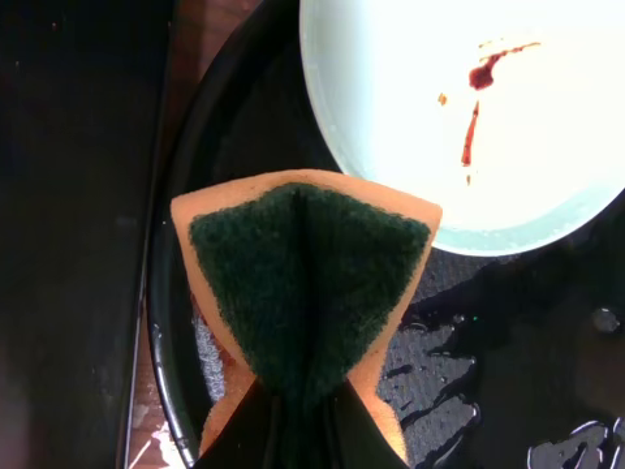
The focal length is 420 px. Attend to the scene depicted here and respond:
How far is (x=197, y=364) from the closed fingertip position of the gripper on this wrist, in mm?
103

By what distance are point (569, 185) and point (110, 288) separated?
219mm

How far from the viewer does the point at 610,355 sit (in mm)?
236

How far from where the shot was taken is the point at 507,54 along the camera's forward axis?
19.9cm

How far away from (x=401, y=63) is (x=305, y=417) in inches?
6.45

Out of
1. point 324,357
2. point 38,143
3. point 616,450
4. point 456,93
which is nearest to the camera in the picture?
point 324,357

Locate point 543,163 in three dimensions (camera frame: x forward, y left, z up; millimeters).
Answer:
(207, -112, 34)

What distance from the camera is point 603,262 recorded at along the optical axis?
9.13 inches

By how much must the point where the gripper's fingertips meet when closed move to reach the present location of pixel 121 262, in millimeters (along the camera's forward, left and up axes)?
(82, 77, 22)

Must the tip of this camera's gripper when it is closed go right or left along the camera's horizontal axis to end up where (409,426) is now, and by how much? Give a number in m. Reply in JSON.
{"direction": "right", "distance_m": 0.052}

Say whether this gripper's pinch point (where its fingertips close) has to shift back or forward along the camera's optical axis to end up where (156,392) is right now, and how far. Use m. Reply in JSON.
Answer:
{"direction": "forward", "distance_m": 0.088}

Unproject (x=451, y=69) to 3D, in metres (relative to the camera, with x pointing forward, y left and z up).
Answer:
(0.195, -0.063, 0.075)

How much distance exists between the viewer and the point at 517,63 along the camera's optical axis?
0.656 feet

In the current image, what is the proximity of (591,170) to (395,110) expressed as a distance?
0.102 metres

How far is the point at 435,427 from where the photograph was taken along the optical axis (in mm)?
215

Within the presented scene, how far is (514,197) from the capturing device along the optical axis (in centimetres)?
20.6

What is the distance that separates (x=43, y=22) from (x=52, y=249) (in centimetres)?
9.2

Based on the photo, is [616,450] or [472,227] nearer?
[472,227]

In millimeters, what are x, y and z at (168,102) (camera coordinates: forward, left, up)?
(178, 61, 56)

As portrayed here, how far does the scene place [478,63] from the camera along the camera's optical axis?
197mm

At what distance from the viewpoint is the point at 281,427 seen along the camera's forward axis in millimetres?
73

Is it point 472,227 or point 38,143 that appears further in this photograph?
point 472,227

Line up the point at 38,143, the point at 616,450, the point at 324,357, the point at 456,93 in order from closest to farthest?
1. the point at 324,357
2. the point at 38,143
3. the point at 456,93
4. the point at 616,450

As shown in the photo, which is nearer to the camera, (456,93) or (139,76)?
(139,76)

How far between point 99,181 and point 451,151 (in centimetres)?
15.7

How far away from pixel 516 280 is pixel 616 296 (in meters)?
0.064

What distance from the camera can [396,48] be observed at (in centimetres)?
18.8
